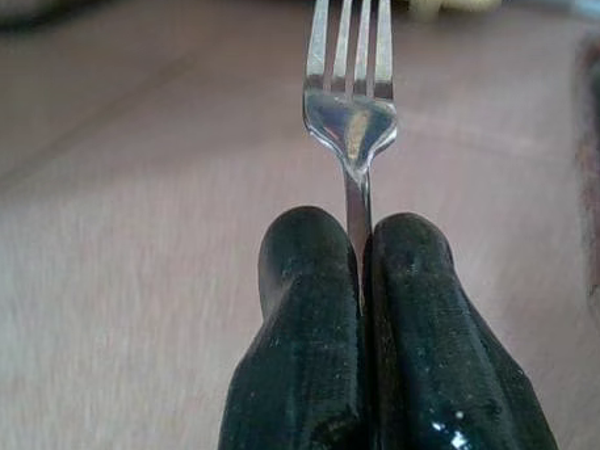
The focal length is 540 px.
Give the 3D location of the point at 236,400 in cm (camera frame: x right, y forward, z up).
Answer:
(-0.7, 6.1, -2.0)

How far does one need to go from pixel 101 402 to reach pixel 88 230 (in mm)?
62

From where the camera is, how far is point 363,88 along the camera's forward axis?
0.132 meters

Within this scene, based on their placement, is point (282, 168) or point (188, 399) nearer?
point (188, 399)

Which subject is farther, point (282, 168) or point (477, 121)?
point (477, 121)

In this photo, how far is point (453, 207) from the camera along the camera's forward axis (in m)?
0.185

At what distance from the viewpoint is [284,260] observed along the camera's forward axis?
0.091m

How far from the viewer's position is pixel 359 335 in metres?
0.066

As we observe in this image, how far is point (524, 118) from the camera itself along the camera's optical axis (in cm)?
23.3

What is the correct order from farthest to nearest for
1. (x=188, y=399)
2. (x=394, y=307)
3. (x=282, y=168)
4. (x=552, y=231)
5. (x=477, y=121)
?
(x=477, y=121) > (x=282, y=168) > (x=552, y=231) > (x=188, y=399) > (x=394, y=307)

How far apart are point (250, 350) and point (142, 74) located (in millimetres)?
211

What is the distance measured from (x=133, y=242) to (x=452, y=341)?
126 mm

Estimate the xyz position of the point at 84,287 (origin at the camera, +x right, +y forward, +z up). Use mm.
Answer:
(-60, 153, -18)

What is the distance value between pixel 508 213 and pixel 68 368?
144 millimetres

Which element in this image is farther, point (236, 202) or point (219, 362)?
point (236, 202)

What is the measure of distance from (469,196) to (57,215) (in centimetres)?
14.0

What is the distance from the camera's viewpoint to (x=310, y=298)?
0.071 meters

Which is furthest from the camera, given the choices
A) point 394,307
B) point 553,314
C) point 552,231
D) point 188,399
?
point 552,231

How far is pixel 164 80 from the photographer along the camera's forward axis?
0.244 metres

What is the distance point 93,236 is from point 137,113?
7.4cm

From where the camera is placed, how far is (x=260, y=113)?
0.743 feet

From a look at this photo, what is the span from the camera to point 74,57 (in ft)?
0.846

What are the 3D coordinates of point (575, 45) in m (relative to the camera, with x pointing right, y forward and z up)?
(0.158, 0.296, 0.103)
